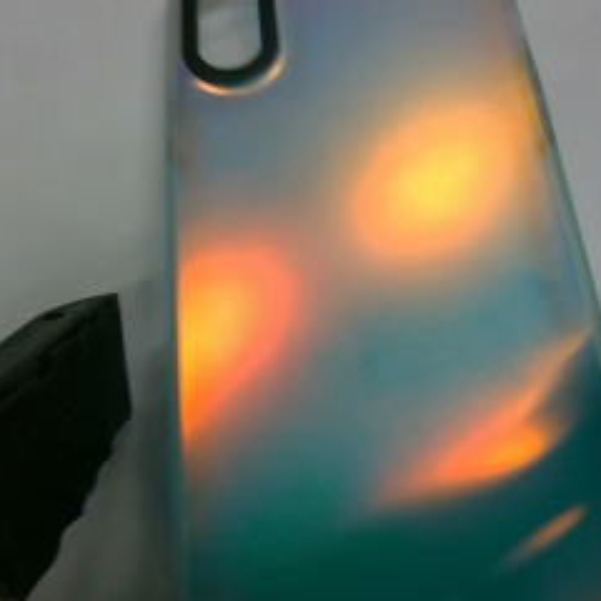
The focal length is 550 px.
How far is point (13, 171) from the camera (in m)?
0.113
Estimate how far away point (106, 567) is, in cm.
8.2
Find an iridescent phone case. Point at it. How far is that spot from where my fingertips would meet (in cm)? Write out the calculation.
Where the fingertips would meet: pixel (374, 337), depth ≈ 11.4 cm
Iridescent phone case: pixel (406, 469), depth ≈ 8.2 cm
Forward = object depth − fingertip depth = 8.2 − 11.4 = -3.2 cm
Right of the fingertips ≈ 0.2 cm
Down from the fingertips ≈ 1.8 cm
Distance = √(forward² + right² + down²) = √((-3.2)² + 0.2² + 1.8²) = 3.7 cm
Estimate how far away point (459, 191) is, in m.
0.110
